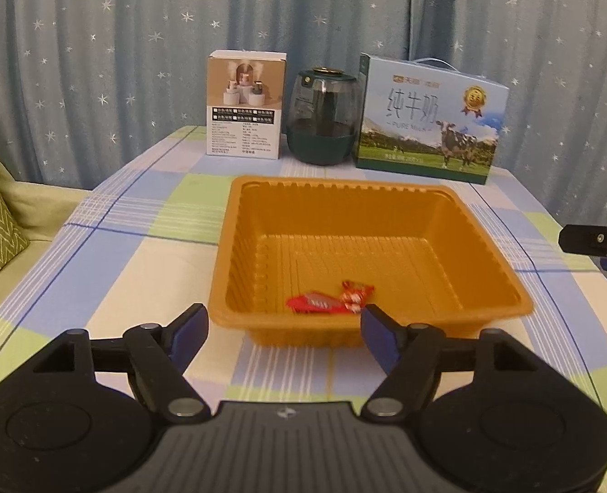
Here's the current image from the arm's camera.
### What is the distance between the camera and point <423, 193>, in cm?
Roughly 39.1 centimeters.

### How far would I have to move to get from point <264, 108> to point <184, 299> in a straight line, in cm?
That's roughly 37.2 centimeters.

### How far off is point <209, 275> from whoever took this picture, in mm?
Roughly 336 millimeters from the viewpoint.

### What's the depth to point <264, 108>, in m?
I'd estimate 0.539 meters.

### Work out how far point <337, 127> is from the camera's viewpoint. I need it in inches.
About 21.4 inches from the camera.

